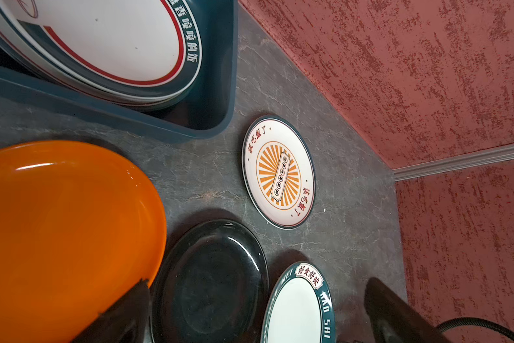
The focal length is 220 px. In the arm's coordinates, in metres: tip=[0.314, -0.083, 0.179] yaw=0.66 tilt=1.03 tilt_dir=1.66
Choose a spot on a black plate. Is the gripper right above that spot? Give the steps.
Black plate: at (211, 285)
Going straight down, the gripper lands at: (141, 270)
Gap right in the image: about 0.081 m
Gap up in the image: about -0.019 m
Image right, in the arm's axes = (cos(yaw), sin(yaw)) = (cos(0.66), sin(0.66)) = (0.790, 0.613)
Image up, in the arm's axes = (-sin(yaw), cos(yaw)) = (-0.613, 0.790)
Move = gap right * image right + gap up * image up = 0.081 * (0.790, 0.613) + (-0.019) * (-0.613, 0.790) = (0.076, 0.035) m
Target = tip + move = (0.314, -0.083) + (0.076, 0.035) = (0.390, -0.048) m
Length of the move = sqrt(0.076^2 + 0.035^2) = 0.084 m
Lined up (within 0.02 m)? 0.084 >= 0.02, so no
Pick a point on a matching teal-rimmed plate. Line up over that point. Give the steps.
Matching teal-rimmed plate: at (297, 339)
Going straight down, the gripper lands at: (141, 270)
Gap right in the image: about 0.236 m
Gap up in the image: about -0.101 m
Image right, in the arm's axes = (cos(yaw), sin(yaw)) = (cos(0.66), sin(0.66)) = (0.790, 0.613)
Image up, in the arm's axes = (-sin(yaw), cos(yaw)) = (-0.613, 0.790)
Move = gap right * image right + gap up * image up = 0.236 * (0.790, 0.613) + (-0.101) * (-0.613, 0.790) = (0.248, 0.065) m
Target = tip + move = (0.314, -0.083) + (0.248, 0.065) = (0.562, -0.018) m
Length of the move = sqrt(0.248^2 + 0.065^2) = 0.256 m
Lined up before moving (within 0.02 m)? 0.256 >= 0.02, so no
